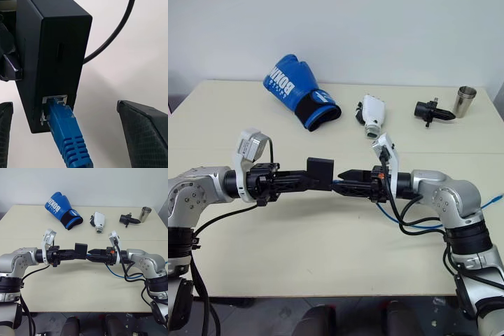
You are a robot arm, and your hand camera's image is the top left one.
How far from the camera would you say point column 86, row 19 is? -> Around 9.3 centimeters.
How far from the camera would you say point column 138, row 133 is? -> Around 8.9 centimeters.
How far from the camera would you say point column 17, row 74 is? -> Around 11.5 centimeters.
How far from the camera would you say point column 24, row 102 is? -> Around 11.9 centimeters.
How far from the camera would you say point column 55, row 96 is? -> Around 10.7 centimeters.
